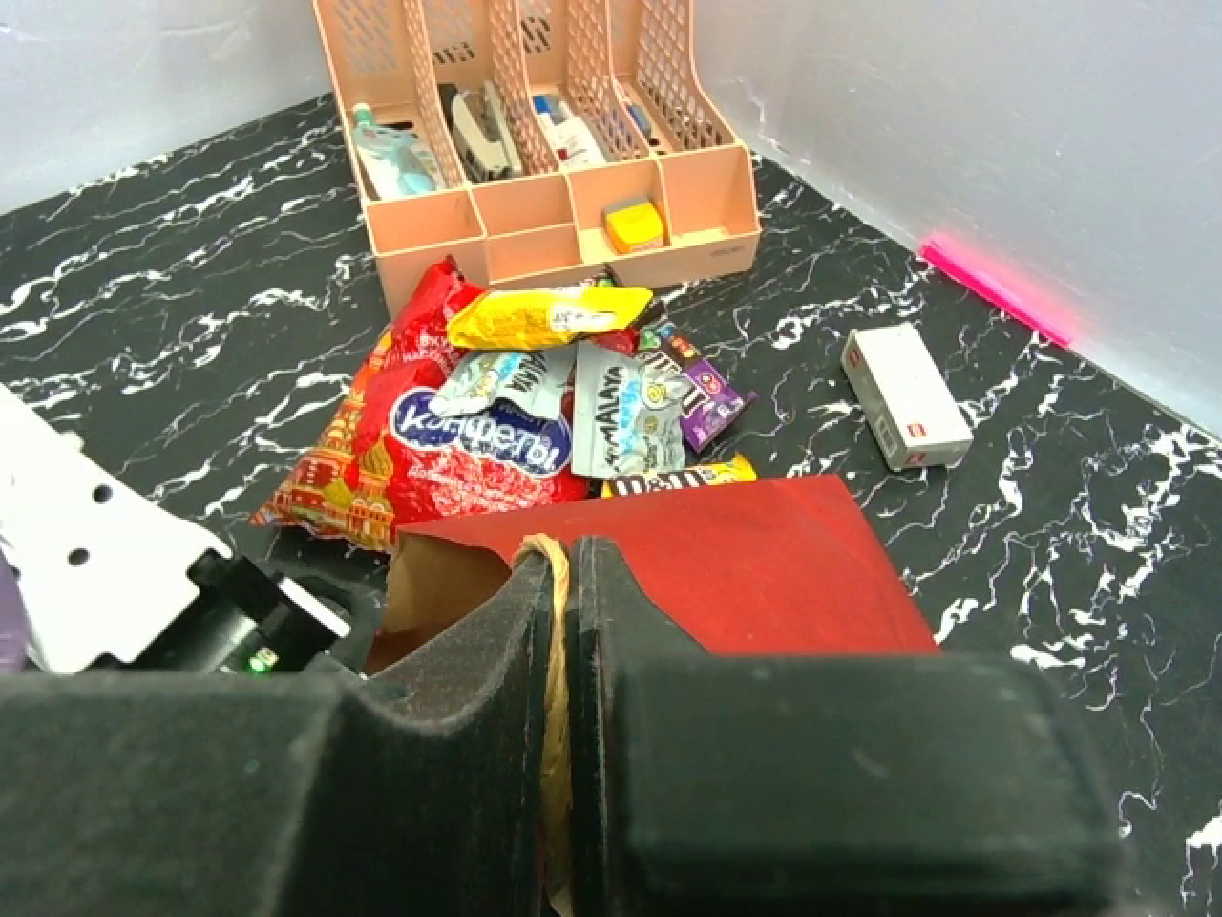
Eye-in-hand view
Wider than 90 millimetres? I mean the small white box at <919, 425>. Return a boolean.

false

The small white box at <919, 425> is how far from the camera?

roughly 0.547 metres

